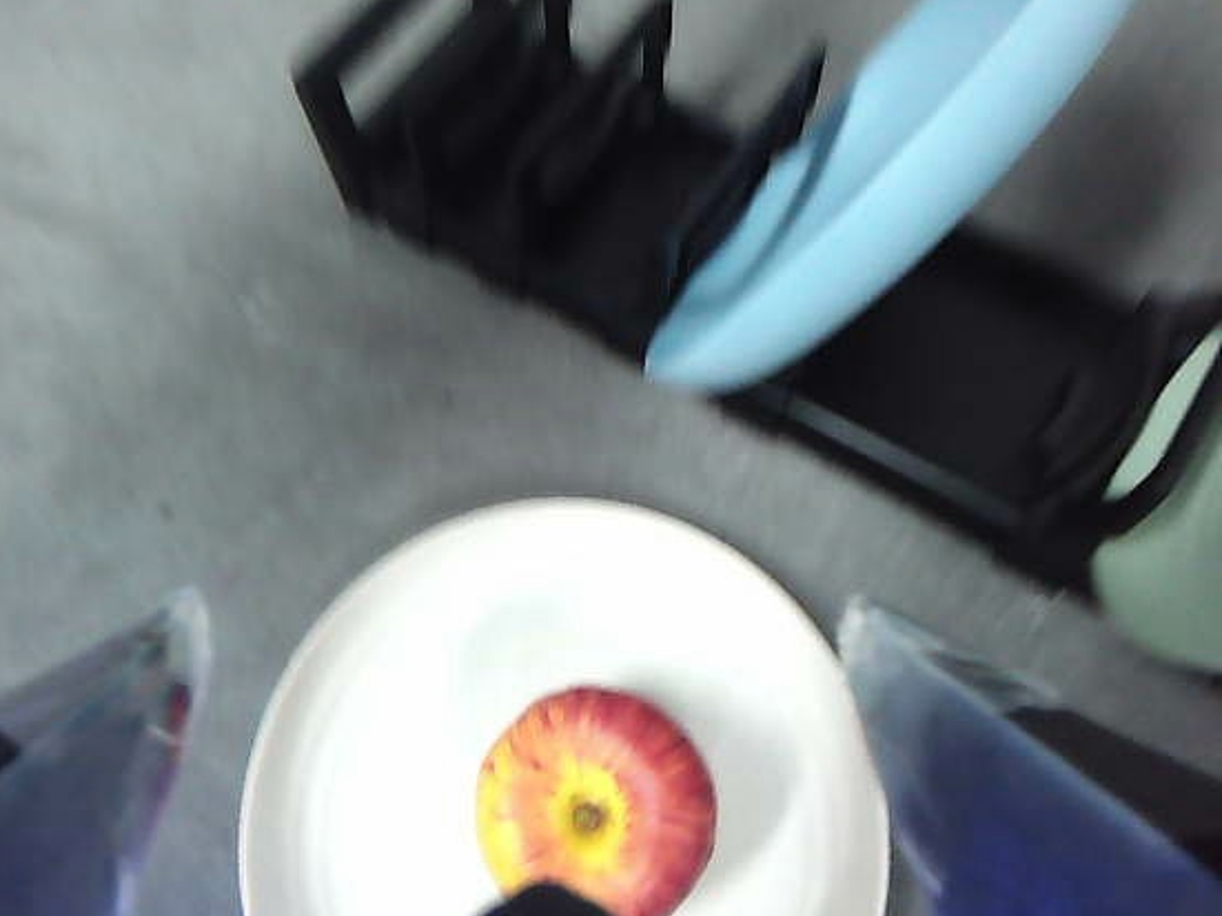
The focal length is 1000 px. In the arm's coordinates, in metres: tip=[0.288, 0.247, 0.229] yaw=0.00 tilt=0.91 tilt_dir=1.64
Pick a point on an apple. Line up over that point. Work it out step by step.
Apple: pixel (595, 803)
Going straight down, the gripper lands at: (576, 830)
Error right in the image ≈ 0.005 m
Error up in the image ≈ 0.006 m
Image right, in the arm's axes = (cos(yaw), sin(yaw)) = (cos(0.00), sin(0.00)) = (1.000, 0.000)
Image up, in the arm's axes = (-sin(yaw), cos(yaw)) = (0.000, 1.000)
Move = error right · image right + error up · image up = 0.005 · (1.000, 0.000) + 0.006 · (0.000, 1.000) = (0.005, 0.006) m
Goal = tip + move = (0.288, 0.247) + (0.005, 0.006) = (0.293, 0.253) m
Distance to move = √(0.005² + 0.006²) = 0.008 m
Lined up before moving (within 0.02 m)? 0.008 < 0.02, so yes
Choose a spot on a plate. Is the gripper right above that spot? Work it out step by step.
Plate: pixel (382, 772)
Going straight down, the gripper lands at: (576, 830)
Error right in the image ≈ -0.067 m
Error up in the image ≈ 0.028 m
Image right, in the arm's axes = (cos(yaw), sin(yaw)) = (cos(0.00), sin(0.00)) = (1.000, 0.000)
Image up, in the arm's axes = (-sin(yaw), cos(yaw)) = (0.000, 1.000)
Move = error right · image right + error up · image up = -0.067 · (1.000, 0.000) + 0.028 · (0.000, 1.000) = (-0.067, 0.028) m
Goal = tip + move = (0.288, 0.247) + (-0.067, 0.028) = (0.221, 0.275) m
Distance to move = √((-0.067)² + 0.028²) = 0.073 m
Lined up (within 0.02 m)? 0.073 ≥ 0.02, so no
